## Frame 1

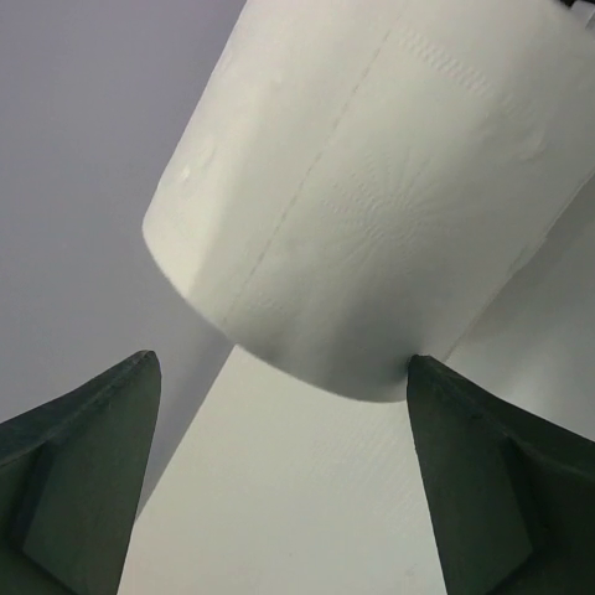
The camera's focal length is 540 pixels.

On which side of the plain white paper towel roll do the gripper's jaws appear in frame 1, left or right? Left.
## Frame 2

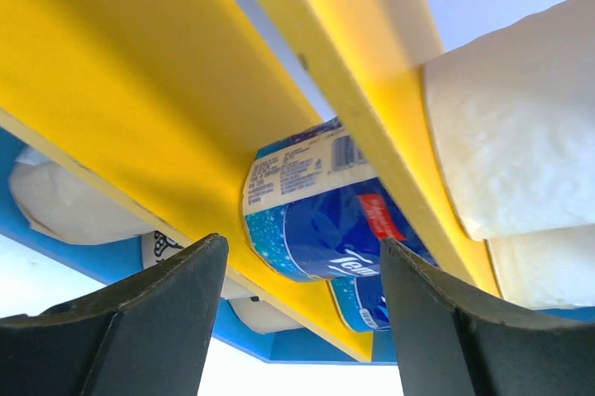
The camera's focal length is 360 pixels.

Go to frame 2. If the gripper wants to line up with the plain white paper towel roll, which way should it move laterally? Right.
